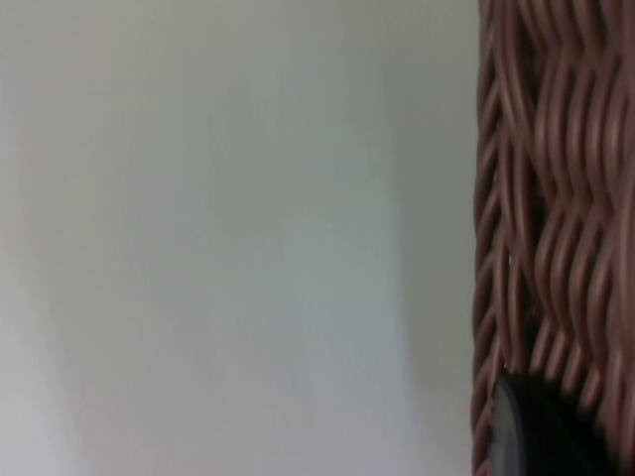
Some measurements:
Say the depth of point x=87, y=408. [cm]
21.5 centimeters, roughly.
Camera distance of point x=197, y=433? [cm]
That's 22.8 centimeters.
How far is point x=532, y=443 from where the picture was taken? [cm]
Depth: 11.3 centimeters.
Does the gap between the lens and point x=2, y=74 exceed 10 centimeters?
yes
